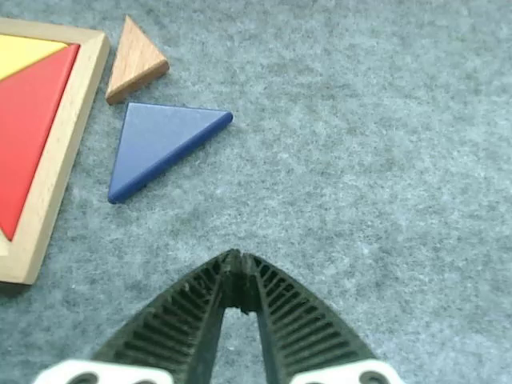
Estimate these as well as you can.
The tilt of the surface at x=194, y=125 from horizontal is 2°.
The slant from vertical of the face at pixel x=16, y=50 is 89°.
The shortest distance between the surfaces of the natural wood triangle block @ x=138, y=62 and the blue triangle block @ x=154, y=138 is 0.9 cm.
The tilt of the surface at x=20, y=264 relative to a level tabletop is 1°.
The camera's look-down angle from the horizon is 71°.
